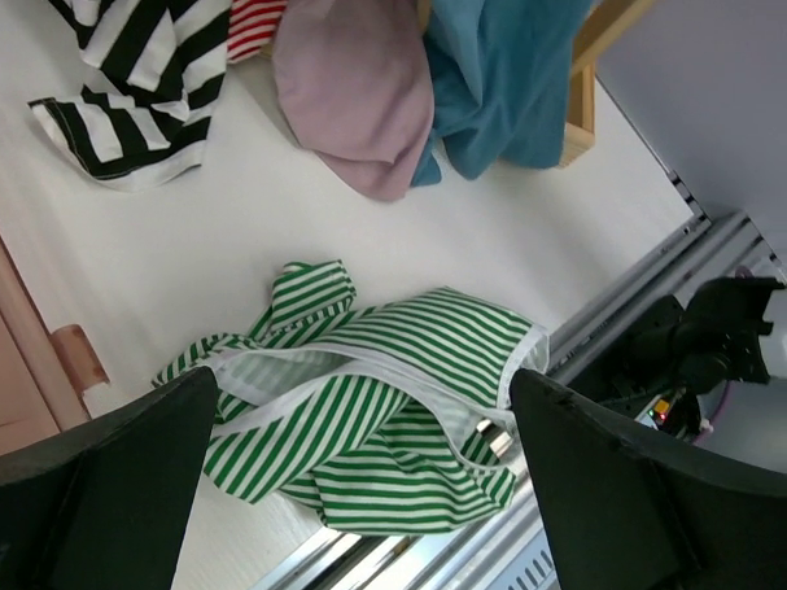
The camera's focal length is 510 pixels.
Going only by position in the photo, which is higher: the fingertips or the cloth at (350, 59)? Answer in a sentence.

The cloth at (350, 59) is higher in the photo.

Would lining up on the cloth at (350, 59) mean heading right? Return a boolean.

false

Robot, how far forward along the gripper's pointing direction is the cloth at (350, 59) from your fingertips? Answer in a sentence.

The forward distance from the fingertips along the gripper's pointing direction to the cloth at (350, 59) is 39 centimetres.

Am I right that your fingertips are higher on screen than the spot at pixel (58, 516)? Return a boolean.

True.

